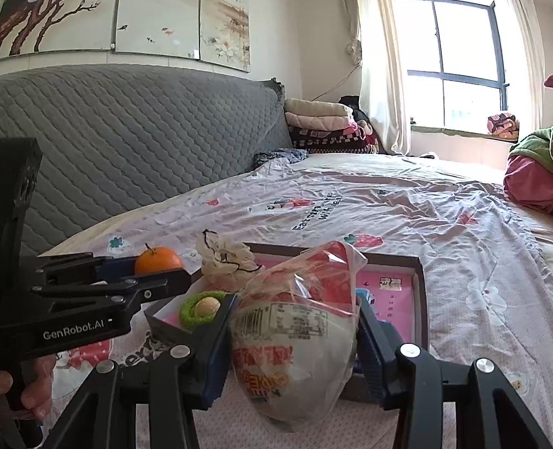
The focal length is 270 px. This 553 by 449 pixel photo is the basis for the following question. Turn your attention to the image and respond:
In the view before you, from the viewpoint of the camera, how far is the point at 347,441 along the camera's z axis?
0.463 ft

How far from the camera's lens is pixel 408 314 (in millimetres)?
265

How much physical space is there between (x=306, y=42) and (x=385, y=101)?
1149 mm

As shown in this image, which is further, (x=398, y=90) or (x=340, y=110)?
(x=398, y=90)

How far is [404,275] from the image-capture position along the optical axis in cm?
34.3

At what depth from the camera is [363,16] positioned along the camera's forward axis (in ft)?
6.539

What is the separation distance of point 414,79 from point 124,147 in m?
3.361

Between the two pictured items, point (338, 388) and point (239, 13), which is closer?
point (338, 388)

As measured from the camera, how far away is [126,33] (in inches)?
32.78

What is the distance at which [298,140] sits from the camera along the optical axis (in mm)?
1977

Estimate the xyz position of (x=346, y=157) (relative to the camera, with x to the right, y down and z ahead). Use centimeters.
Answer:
(43.9, -43.2, 160.7)

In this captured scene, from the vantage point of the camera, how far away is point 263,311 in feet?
0.274

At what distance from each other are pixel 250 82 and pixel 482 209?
5.255 feet

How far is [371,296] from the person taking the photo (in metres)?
0.312

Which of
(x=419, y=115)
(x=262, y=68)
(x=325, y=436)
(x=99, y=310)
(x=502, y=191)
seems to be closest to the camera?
(x=99, y=310)

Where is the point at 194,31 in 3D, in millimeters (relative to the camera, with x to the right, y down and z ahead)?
(-510, -1146, 1215)

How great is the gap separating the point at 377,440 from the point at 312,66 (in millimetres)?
3101

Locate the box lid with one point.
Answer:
[422,296]
